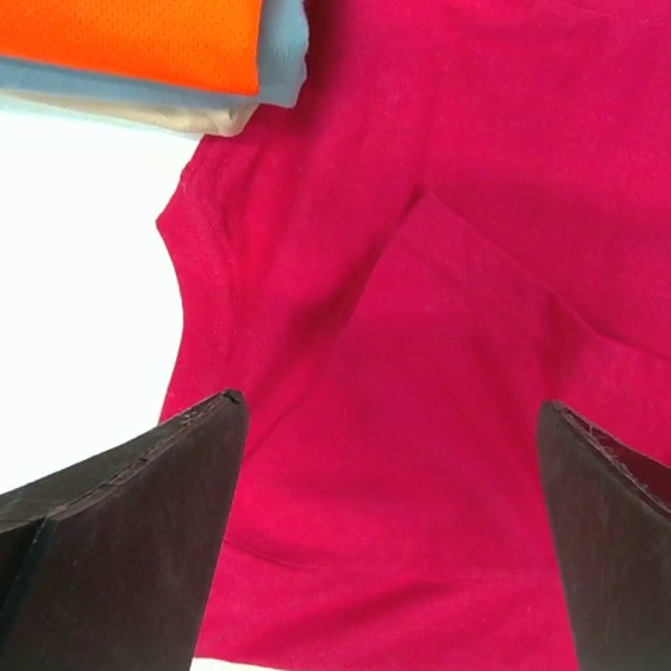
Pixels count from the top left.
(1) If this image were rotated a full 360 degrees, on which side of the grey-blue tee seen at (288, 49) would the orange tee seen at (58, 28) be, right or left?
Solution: left
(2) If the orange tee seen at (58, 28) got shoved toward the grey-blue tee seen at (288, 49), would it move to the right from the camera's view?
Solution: yes
